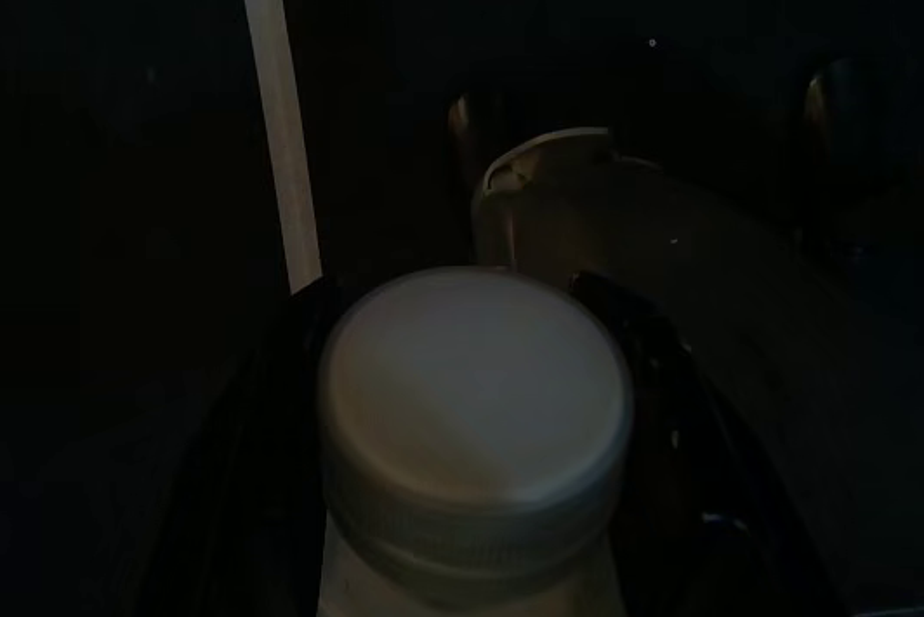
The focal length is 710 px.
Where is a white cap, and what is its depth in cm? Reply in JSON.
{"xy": [476, 409], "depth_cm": 7.2}
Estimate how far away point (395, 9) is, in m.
0.557
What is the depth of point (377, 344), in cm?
7.9
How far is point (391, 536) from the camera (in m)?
0.076
